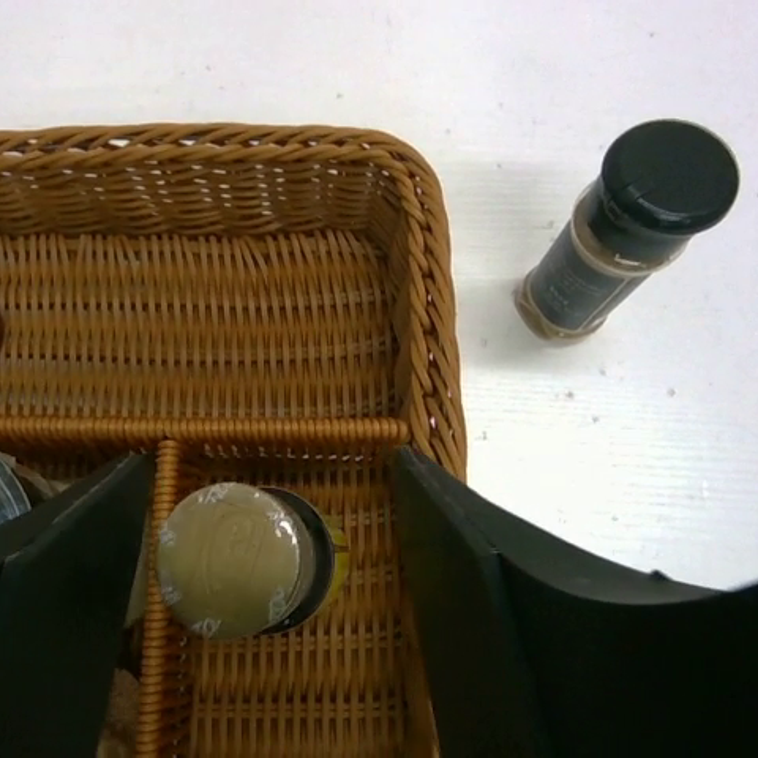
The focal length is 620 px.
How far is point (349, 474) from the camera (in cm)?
26.8
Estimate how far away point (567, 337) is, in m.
0.282
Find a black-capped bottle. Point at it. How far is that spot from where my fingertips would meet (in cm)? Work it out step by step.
Where the fingertips would meet: pixel (269, 465), depth ≈ 14.9 cm
Black-capped bottle: pixel (664, 188), depth ≈ 19.2 cm
Forward = object depth - fingertip depth = 19.2 - 14.9 = 4.3 cm
Right of the fingertips ≈ 12.2 cm
Down from the fingertips ≈ -8.1 cm
Straight-line distance = √(forward² + right² + down²) = √(4.3² + 12.2² + (-8.1)²) = 15.3 cm
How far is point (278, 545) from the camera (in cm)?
11.4
